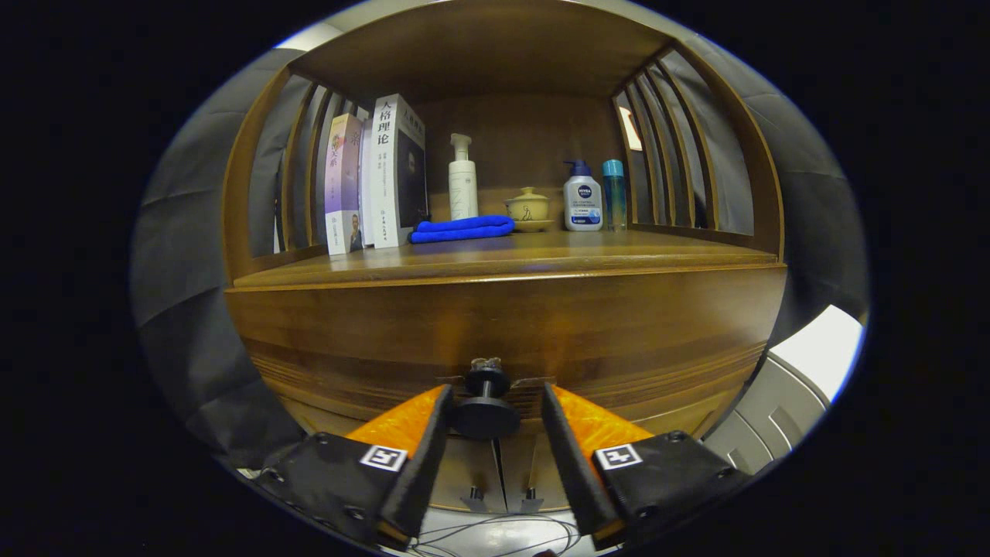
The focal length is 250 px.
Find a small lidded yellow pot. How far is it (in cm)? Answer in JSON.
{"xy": [527, 208], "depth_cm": 36.8}
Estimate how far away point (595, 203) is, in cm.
36.6
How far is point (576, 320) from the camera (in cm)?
13.8
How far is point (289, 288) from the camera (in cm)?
13.7
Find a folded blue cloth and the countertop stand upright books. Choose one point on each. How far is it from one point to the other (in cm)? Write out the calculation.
Folded blue cloth: at (463, 228), depth ≈ 31.5 cm
Countertop stand upright books: at (379, 173), depth ≈ 26.1 cm
Offset in the image plane ≈ 13.0 cm
Depth offset = 31.5 - 26.1 = 5.4 cm
Straight-line distance = √(offset in the image plane² + depth offset²) = √(13.0² + 5.4²) = 14.1 cm
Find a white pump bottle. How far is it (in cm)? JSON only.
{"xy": [463, 179], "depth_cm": 34.6}
